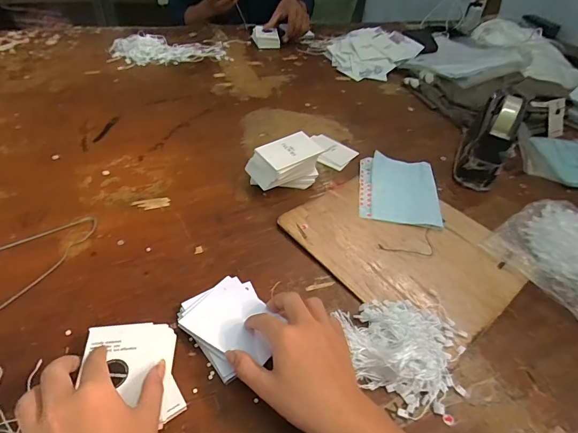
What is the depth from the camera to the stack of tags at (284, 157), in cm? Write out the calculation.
Edge pixels: (248, 161), (316, 161)
Real span across the line of sight ~ 10.9 cm
Apparent span = 316 - 248 = 68 px
Focal length ~ 370 px
Distance = focal length * real span / apparent span = 370 * 10.9 / 68 = 59.3 cm
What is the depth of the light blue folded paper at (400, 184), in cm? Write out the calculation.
Edge pixels: (358, 190), (437, 190)
Real span across the line of sight ~ 12.9 cm
Apparent span = 437 - 358 = 79 px
Distance = focal length * real span / apparent span = 370 * 12.9 / 79 = 60.4 cm
